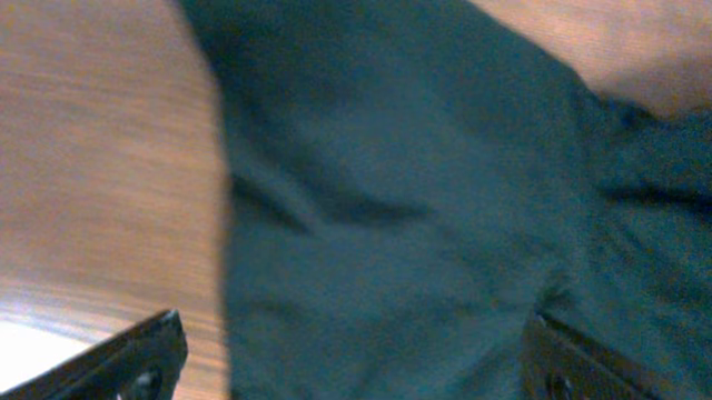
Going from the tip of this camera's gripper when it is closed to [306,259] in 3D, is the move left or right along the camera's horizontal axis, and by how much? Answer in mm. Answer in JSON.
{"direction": "left", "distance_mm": 33}

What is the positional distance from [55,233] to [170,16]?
0.595 feet

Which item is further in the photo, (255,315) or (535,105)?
(535,105)

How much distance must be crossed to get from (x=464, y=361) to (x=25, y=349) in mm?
307

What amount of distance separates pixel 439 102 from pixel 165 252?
231 millimetres

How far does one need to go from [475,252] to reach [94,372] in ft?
0.807

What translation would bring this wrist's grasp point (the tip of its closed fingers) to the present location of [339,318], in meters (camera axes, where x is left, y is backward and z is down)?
(0.009, -0.163, 0.051)

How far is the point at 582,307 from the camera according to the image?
10.48 inches

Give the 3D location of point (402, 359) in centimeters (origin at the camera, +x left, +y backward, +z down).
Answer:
(-3.5, -25.7, 11.5)

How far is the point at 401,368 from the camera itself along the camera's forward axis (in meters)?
0.256

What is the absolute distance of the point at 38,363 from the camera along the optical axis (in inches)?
9.70

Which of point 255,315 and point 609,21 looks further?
point 609,21

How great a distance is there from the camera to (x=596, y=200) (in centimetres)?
27.5

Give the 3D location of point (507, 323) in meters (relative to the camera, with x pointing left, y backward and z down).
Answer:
(-0.113, -0.263, 0.092)

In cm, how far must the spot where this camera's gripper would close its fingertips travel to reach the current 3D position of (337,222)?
17.1

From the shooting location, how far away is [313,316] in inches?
10.13

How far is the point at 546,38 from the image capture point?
28.5cm

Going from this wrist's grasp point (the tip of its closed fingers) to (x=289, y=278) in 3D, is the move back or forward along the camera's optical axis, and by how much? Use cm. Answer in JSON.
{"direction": "forward", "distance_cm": 16.4}

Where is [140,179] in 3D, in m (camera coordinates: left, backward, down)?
(0.154, -0.261, -0.014)

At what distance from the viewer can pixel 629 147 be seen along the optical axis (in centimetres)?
28.0

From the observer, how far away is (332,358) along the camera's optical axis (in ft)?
0.836

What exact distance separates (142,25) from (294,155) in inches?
6.03

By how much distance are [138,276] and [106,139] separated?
0.103 m

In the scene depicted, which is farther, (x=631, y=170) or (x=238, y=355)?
(x=631, y=170)

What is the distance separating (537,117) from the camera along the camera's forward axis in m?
0.279
